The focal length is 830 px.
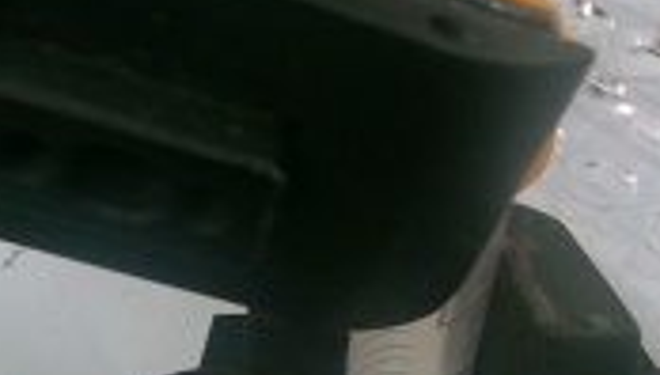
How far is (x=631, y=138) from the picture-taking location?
17.6cm

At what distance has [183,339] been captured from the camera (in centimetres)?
21.4

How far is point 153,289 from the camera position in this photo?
0.744ft

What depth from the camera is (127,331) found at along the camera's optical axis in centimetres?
21.7

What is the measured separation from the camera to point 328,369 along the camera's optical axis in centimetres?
8.6

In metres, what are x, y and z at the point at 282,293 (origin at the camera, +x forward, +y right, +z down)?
(0.058, -0.003, 0.008)

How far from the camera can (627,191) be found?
18.7cm

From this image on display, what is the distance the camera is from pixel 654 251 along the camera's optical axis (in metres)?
0.19

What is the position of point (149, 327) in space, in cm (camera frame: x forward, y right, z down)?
(21.7, -4.8, 3.7)

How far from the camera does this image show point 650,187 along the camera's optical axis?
0.18 meters

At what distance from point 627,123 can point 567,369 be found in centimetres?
10.2

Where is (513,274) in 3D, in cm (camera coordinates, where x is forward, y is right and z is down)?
(9.7, 2.2, 1.0)

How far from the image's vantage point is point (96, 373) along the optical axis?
0.679 ft
